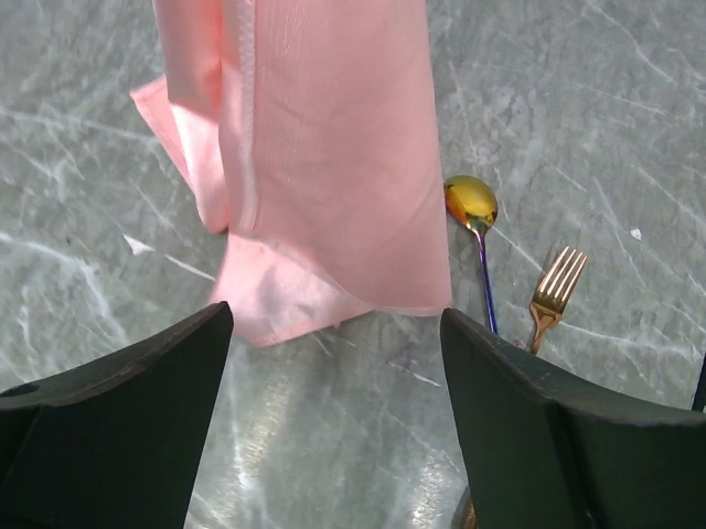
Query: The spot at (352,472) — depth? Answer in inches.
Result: About 11.4in.
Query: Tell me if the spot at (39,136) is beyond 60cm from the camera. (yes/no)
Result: No.
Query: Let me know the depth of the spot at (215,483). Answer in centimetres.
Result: About 28.5cm.
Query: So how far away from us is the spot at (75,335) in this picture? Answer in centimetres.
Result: About 30.7cm.
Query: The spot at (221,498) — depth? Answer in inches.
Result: About 11.1in.
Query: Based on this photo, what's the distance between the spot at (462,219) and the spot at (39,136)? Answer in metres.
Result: About 0.344m.
